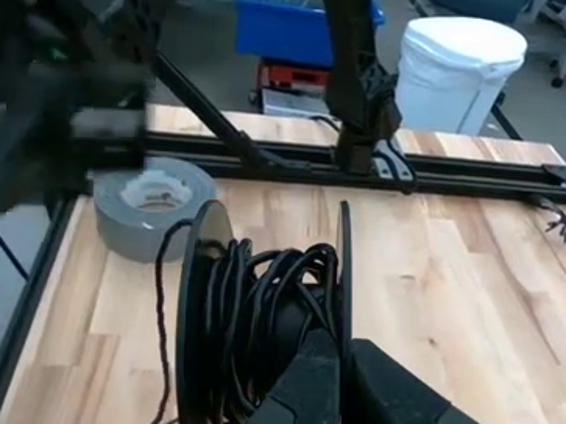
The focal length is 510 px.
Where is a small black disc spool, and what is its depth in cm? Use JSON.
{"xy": [264, 321], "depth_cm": 12.6}
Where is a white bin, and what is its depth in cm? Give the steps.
Pixel: (463, 66)
Endpoints: (397, 67), (505, 81)
Apparent size = √((505 − 397)² + (81 − 67)²) = 109 px
True size ≈ 38.4 cm
Depth = focal length × true size ÷ apparent size = 510 × 38.4 ÷ 109 = 179.7 cm
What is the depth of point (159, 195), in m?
0.603
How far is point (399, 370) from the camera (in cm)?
8.7
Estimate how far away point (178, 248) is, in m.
0.553
